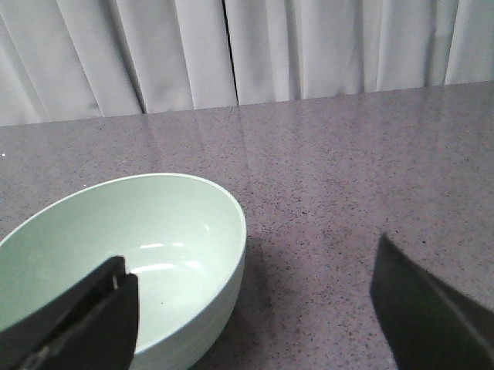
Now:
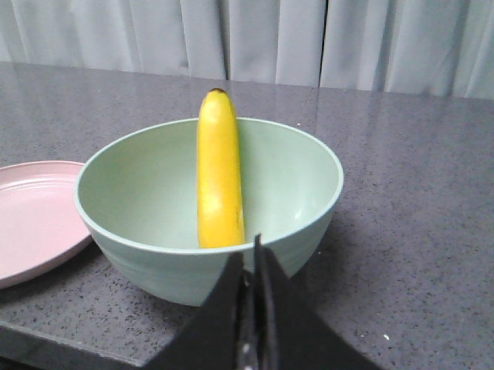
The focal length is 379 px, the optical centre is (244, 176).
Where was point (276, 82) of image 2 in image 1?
[195, 107]
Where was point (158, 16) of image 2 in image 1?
[53, 62]
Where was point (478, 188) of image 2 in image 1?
[402, 194]
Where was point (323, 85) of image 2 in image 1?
[242, 103]
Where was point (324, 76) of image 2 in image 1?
[241, 94]
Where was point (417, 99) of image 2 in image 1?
[334, 101]
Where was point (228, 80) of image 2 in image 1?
[145, 114]
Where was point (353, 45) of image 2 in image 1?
[261, 59]
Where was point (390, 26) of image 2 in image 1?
[292, 35]
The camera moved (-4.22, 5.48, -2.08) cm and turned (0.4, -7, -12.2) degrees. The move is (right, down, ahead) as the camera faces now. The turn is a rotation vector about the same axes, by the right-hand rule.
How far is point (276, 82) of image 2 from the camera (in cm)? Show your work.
In image 1: (195, 107)
Lens distortion: small
With the camera's turn undone = (195, 107) rotated by (-0.4, 7, 12.2) degrees = (257, 106)
Shift in y = 106 − 82 = 24 px
Pixels from centre = 106 − 176 = -70 px
Depth = (focal length × move down − pixels from centre × move ahead) ÷ shift = (379 × 5.48 − (-70) × (-2.08)) ÷ 24 = (2076.92 − 145.6) ÷ 24 = 1931.32 ÷ 24 = 80.5 cm
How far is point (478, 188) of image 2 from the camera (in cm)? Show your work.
In image 1: (402, 194)
Lens distortion: small
With the camera's turn undone = (402, 194) rotated by (-0.4, 7, 12.2) degrees = (451, 238)
Shift in y = 238 − 188 = 50 px
Pixels from centre = 238 − 176 = 62 px
Depth = (focal length × move down − pixels from centre × move ahead) ÷ shift = (379 × 5.48 − 62 × (-2.08)) ÷ 50 = (2076.92 − (-128.96)) ÷ 50 = 2205.88 ÷ 50 = 44.1 cm
